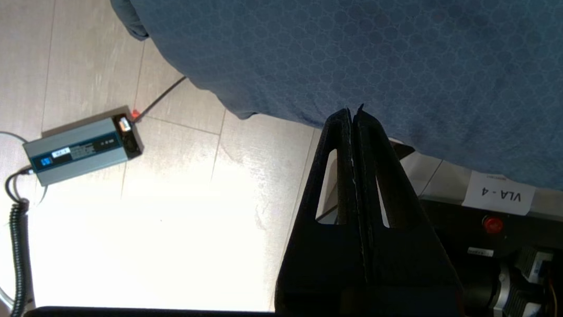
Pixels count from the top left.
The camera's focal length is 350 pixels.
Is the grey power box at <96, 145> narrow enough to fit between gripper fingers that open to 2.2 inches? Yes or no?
No
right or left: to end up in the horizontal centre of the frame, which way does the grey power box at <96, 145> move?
Right
